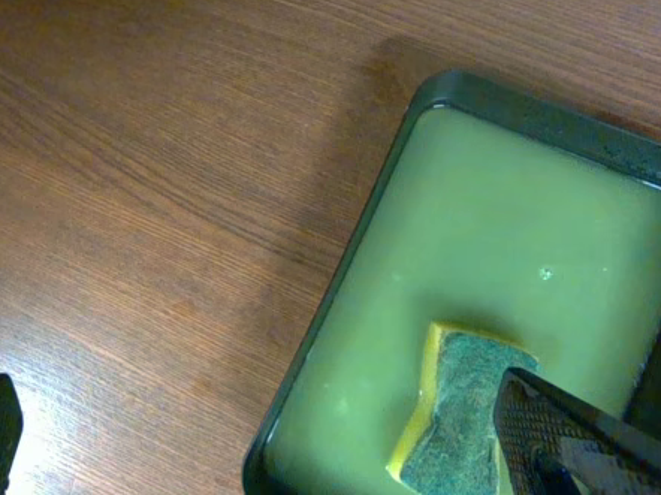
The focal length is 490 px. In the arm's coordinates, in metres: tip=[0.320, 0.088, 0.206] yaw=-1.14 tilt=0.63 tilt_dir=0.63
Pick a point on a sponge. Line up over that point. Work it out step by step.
Sponge: pixel (444, 462)
Spot straight below the gripper: (304, 339)
Error right in the image ≈ 0.076 m
Error up in the image ≈ -0.065 m
Image right, in the arm's axes = (cos(yaw), sin(yaw)) = (cos(-1.14), sin(-1.14)) = (0.418, -0.909)
Image up, in the arm's axes = (-sin(yaw), cos(yaw)) = (0.909, 0.418)
Move = error right · image right + error up · image up = 0.076 · (0.418, -0.909) + (-0.065) · (0.909, 0.418) = (-0.027, -0.096) m
Target = tip + move = (0.320, 0.088) + (-0.027, -0.096) = (0.293, -0.008) m
Length of the move = √((-0.027)² + (-0.096)²) = 0.100 m
Lined up to begin with (within 0.02 m)? 0.100 ≥ 0.02, so no
